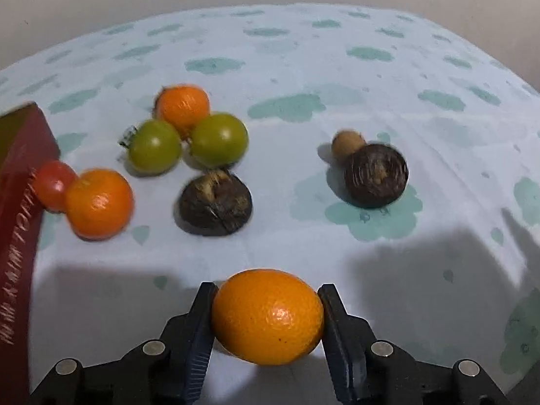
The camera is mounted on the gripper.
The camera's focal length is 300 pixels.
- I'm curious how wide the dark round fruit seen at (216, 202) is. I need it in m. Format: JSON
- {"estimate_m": 0.039}
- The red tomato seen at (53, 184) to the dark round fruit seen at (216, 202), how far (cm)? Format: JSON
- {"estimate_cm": 11.1}
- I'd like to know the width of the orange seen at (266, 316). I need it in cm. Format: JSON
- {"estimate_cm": 3.8}
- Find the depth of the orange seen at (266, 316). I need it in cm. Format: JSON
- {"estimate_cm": 9.0}
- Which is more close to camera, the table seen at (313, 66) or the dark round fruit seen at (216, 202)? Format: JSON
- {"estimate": "dark round fruit"}
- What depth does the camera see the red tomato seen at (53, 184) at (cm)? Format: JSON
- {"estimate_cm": 15.6}
